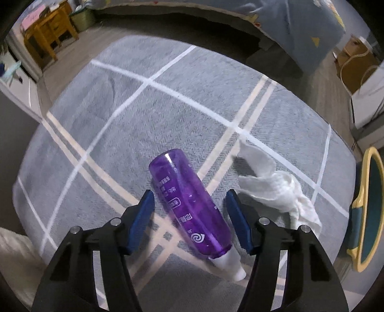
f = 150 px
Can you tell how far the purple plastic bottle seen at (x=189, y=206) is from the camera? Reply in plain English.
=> In camera coordinates, the purple plastic bottle seen at (x=189, y=206) has a depth of 9.8 cm.
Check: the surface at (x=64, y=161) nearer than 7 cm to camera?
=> no
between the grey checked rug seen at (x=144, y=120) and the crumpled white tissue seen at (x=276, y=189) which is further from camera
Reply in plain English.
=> As for the grey checked rug seen at (x=144, y=120) and the crumpled white tissue seen at (x=276, y=189), the farther away is the grey checked rug.
